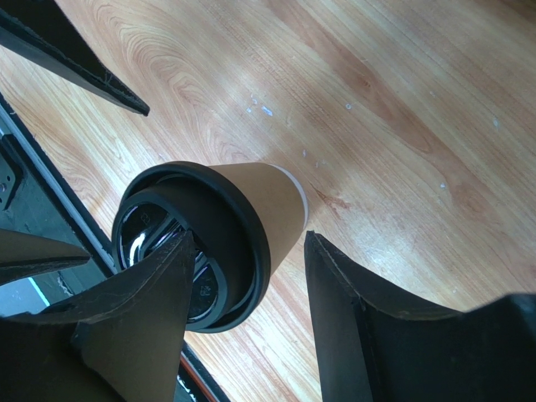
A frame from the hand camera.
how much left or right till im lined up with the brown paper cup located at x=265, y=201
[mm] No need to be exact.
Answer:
9 to the right
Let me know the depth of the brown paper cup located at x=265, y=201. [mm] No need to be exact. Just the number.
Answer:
176
